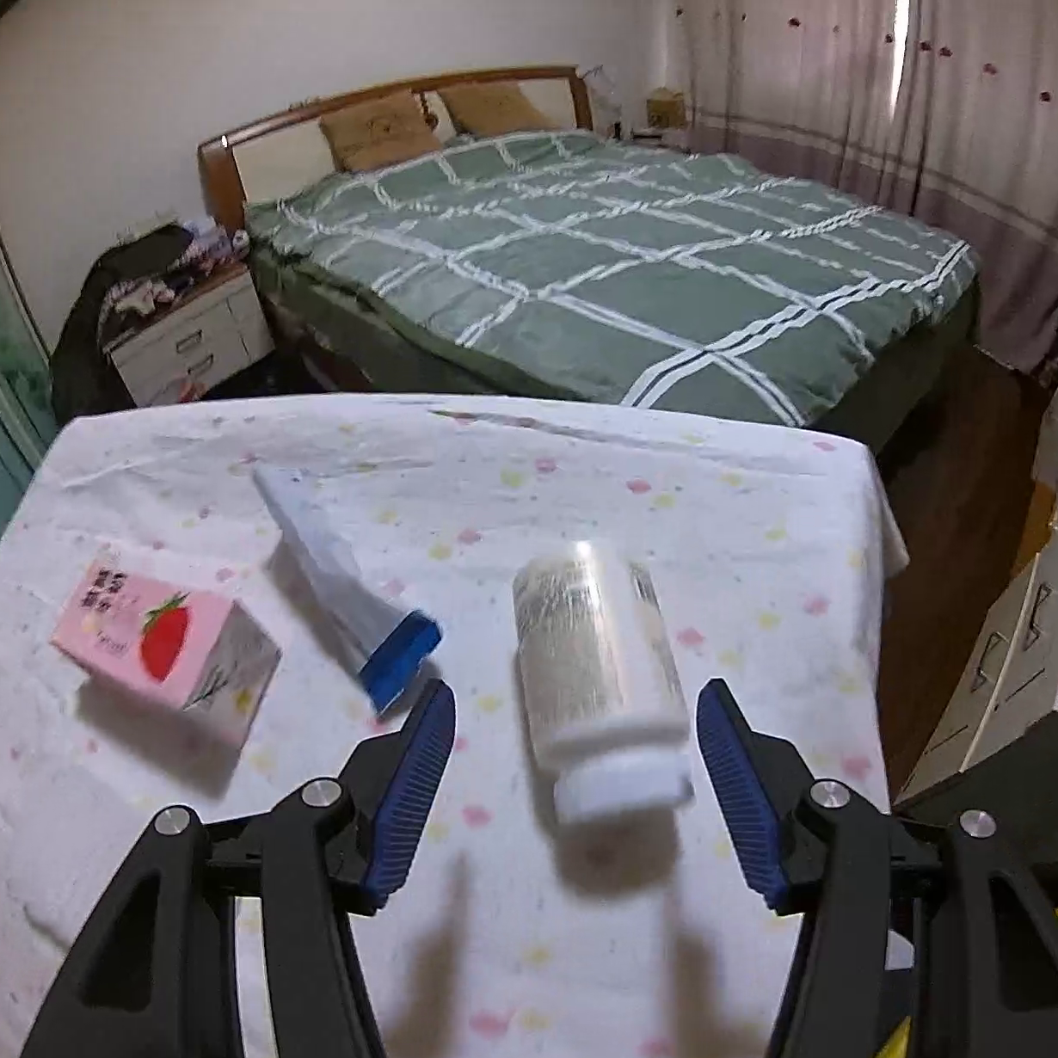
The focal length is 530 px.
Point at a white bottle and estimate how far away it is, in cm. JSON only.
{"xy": [596, 676], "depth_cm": 14.0}
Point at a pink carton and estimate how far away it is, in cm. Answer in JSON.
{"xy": [166, 655], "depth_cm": 14.8}
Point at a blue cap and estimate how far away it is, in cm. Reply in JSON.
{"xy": [400, 663], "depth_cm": 17.8}
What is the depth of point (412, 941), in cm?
12.8
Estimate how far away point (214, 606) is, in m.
0.160
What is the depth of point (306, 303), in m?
1.137
